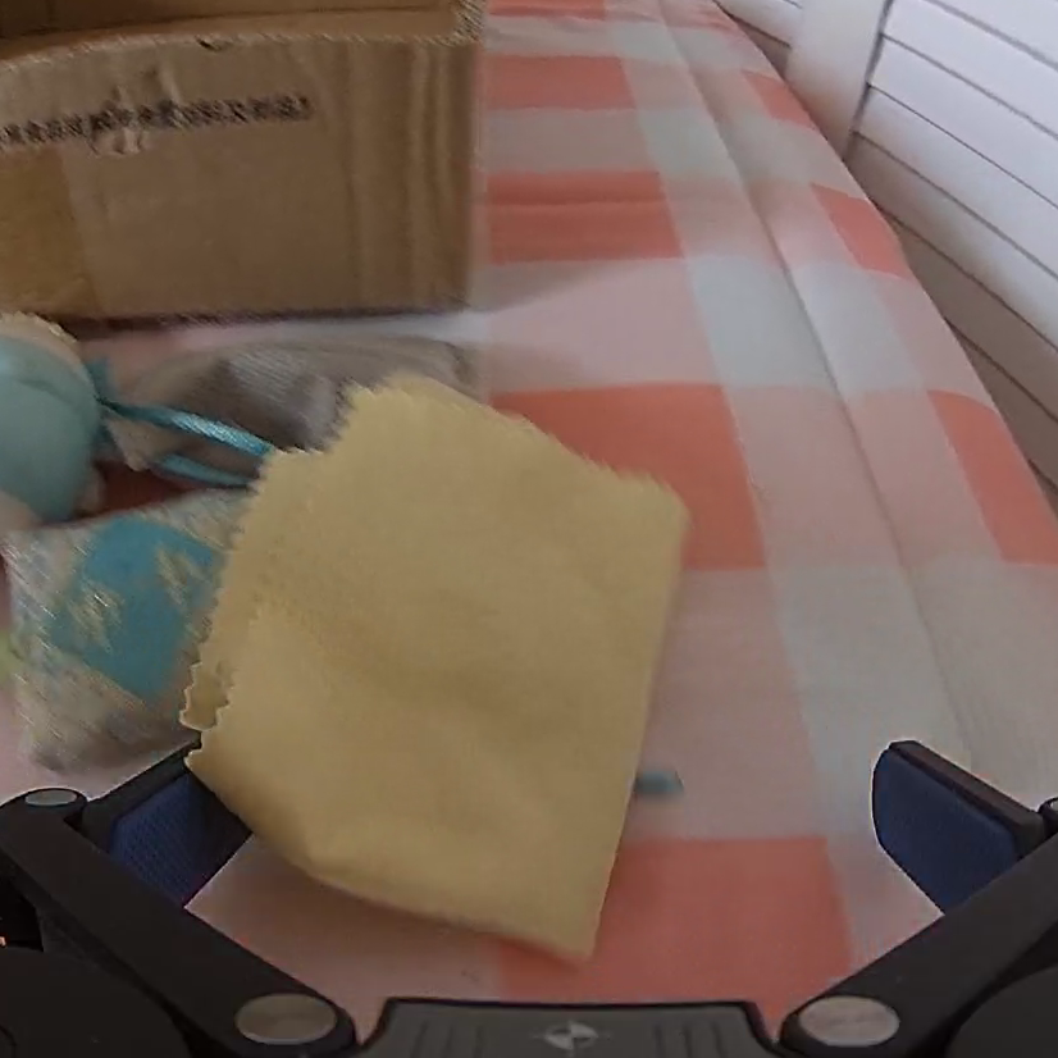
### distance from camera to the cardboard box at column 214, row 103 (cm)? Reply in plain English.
The depth of the cardboard box at column 214, row 103 is 18.3 cm.

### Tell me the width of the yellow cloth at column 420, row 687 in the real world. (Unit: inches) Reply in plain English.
The true width of the yellow cloth at column 420, row 687 is 2.8 in.

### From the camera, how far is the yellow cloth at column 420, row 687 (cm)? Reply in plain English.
The estimated depth of the yellow cloth at column 420, row 687 from the camera is 14.1 cm.

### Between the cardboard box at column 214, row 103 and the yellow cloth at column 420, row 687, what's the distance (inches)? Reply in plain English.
The cardboard box at column 214, row 103 and the yellow cloth at column 420, row 687 sit about 5.3 in from each other.

